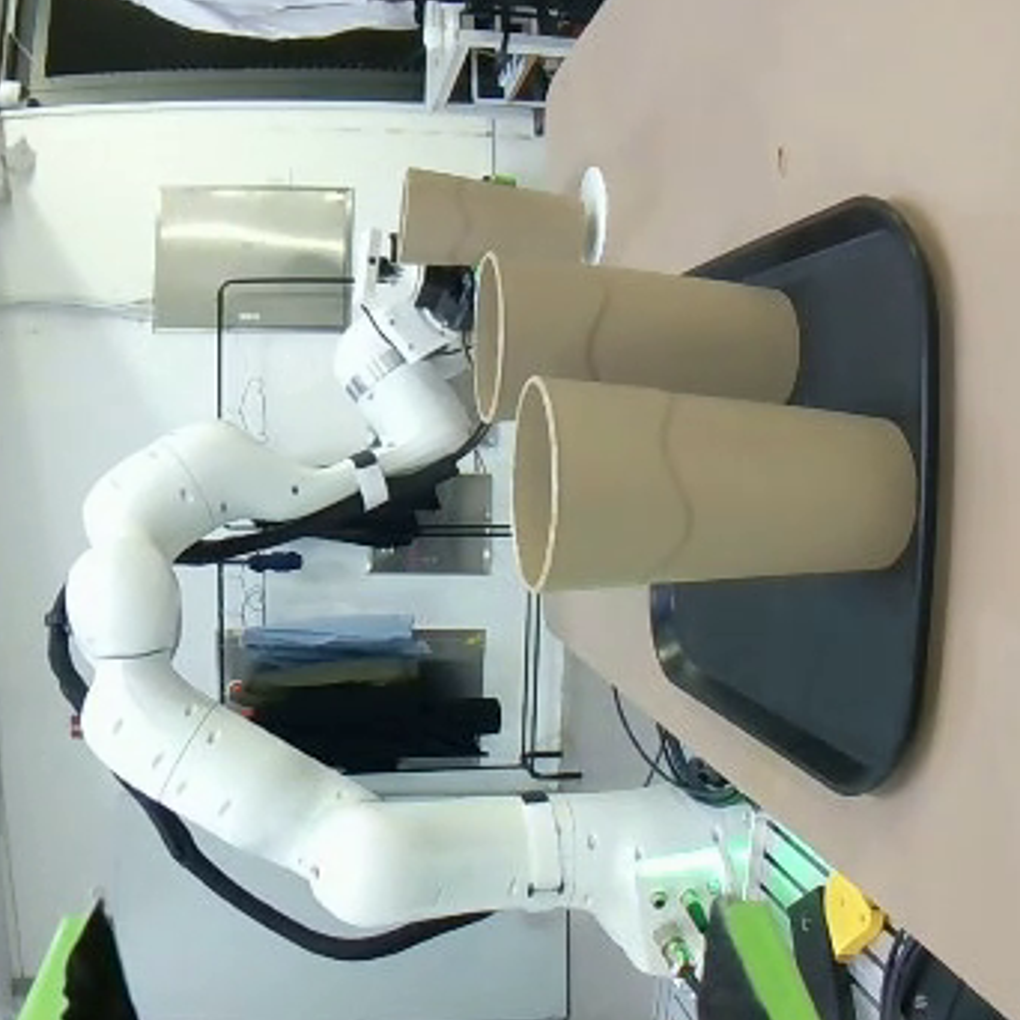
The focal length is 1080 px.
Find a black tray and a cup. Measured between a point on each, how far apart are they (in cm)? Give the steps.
Black tray: pixel (812, 663), depth ~ 50.8 cm
Cup: pixel (639, 484), depth ~ 38.9 cm
Gap in the image plane ~ 13.5 cm
Depth gap = 50.8 - 38.9 = 11.9 cm
Straight-line distance = sqrt(gap in the image plane**2 + depth gap**2) = sqrt(13.5**2 + 11.9**2) = 18.0 cm
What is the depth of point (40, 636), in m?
4.24
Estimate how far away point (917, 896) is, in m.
0.41
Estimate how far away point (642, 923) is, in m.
0.96
